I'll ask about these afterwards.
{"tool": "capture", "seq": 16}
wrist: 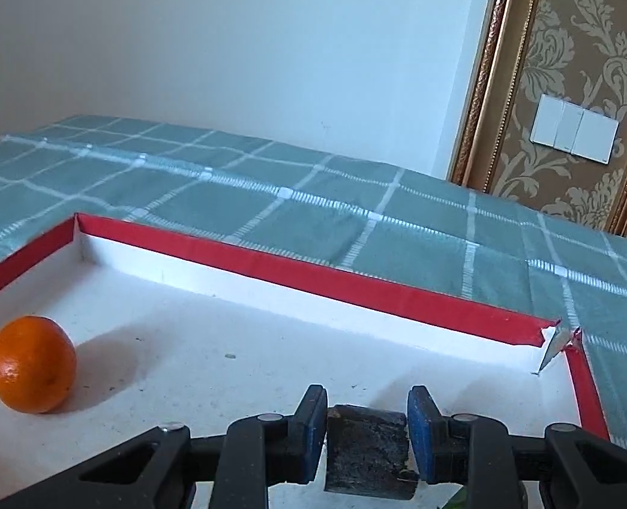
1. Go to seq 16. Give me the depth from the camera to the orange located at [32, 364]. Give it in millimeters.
Its depth is about 157 millimeters.
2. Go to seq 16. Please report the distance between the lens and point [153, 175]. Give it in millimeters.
Roughly 441 millimeters from the viewpoint.
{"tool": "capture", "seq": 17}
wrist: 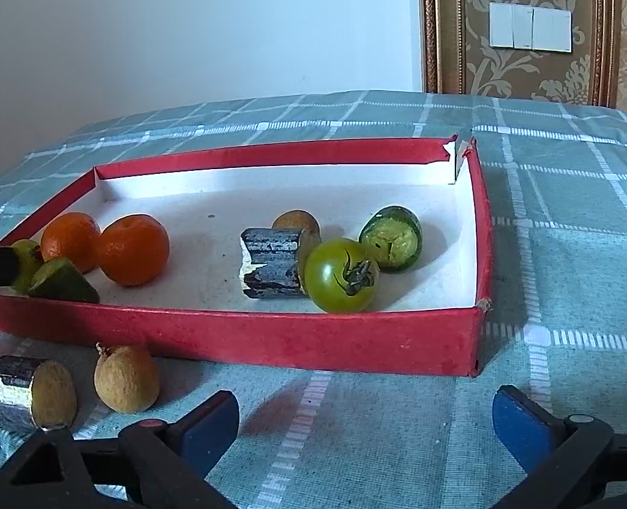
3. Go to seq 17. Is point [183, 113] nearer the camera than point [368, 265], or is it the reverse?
Point [368, 265] is nearer the lens.
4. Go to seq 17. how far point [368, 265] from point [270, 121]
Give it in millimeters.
roughly 391 millimeters
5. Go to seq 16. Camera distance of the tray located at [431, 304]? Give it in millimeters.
Depth: 238 millimeters.
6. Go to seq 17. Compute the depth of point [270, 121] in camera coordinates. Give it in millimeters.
Roughly 533 millimeters from the viewpoint.
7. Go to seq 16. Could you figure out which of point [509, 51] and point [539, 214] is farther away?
Point [509, 51].
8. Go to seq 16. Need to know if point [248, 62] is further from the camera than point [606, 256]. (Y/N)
Y
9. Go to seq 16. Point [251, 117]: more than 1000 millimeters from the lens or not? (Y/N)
N
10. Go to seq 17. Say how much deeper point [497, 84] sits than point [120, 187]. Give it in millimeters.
Something like 393 millimeters.
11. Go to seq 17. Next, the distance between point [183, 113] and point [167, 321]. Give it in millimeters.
Approximately 571 millimeters.
